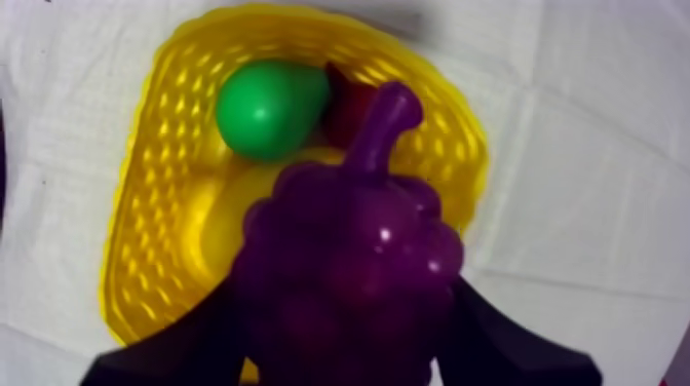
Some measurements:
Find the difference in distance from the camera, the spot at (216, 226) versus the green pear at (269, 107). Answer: From the viewpoint, the spot at (216, 226) is farther than the green pear at (269, 107) by approximately 4.6 centimeters.
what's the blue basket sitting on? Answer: the basket is yellow, on a white cloth
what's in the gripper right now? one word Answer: grapes
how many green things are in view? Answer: just one
